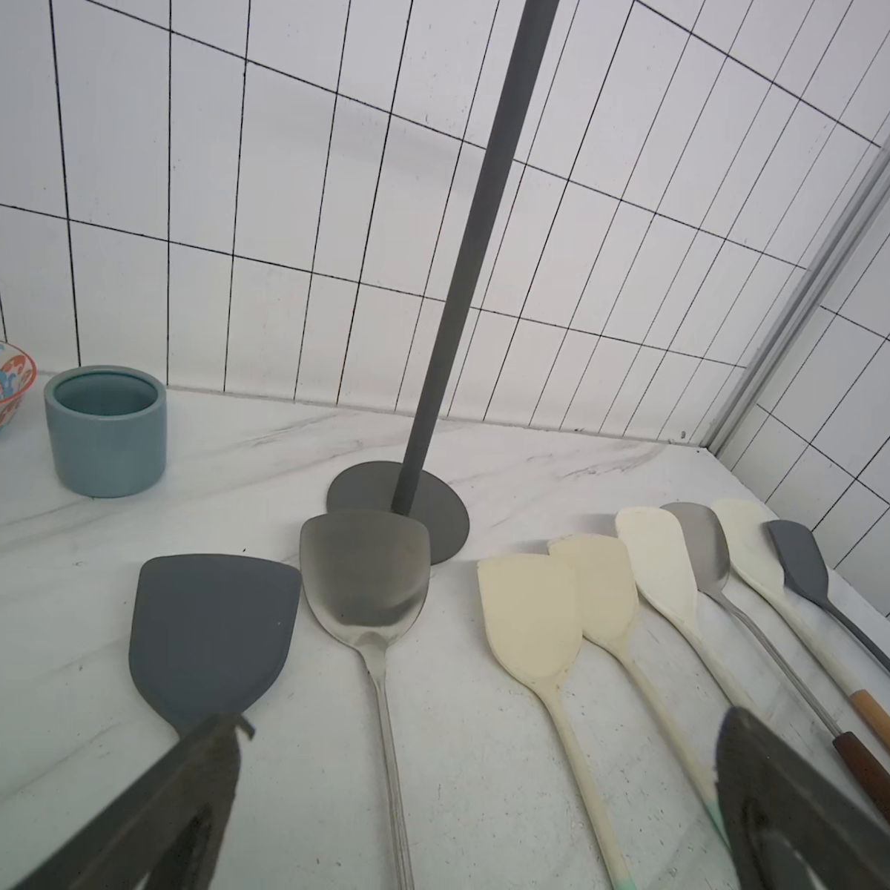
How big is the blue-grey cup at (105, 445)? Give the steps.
True size ≈ 9.6 cm
Edge pixels: (104, 365), (107, 497)
Size in the image = √((107 − 104)² + (497 − 365)²) = 132 px
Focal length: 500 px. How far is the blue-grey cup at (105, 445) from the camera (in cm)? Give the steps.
Depth = focal length × true size ÷ size in the image = 500 × 9.6 ÷ 132 = 36.4 cm
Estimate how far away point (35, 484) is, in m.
0.37
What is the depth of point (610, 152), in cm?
56.7
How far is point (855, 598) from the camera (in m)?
0.60
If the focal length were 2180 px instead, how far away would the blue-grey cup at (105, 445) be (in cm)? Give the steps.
Depth = focal length × true size ÷ size in the image = 2180 × 9.6 ÷ 132 = 158.5 cm
